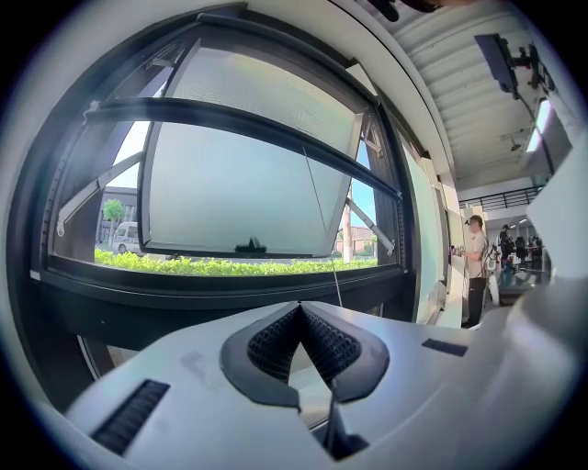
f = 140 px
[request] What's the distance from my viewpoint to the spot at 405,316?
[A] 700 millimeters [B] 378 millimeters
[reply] B
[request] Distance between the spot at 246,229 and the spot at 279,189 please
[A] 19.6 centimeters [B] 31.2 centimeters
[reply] A
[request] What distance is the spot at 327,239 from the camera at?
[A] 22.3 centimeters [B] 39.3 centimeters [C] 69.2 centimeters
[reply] C
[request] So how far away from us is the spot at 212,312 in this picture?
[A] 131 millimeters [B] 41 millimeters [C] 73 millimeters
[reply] A
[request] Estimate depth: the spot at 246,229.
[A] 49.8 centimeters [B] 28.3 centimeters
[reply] A
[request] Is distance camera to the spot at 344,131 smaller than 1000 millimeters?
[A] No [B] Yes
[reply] B
